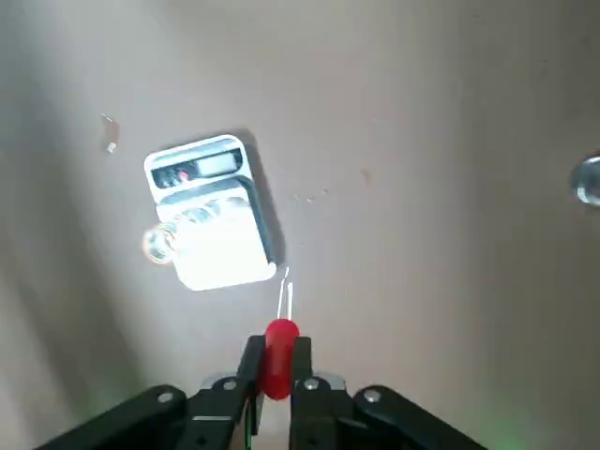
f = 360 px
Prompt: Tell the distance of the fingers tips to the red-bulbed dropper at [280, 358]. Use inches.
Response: 0.7 inches

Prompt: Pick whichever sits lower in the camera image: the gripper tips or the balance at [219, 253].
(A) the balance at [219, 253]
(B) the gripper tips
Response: (B)

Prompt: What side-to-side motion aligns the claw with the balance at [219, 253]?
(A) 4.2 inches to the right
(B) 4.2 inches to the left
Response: (B)

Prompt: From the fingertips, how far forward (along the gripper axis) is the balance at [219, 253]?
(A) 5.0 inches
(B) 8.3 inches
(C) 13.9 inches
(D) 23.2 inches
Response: (C)

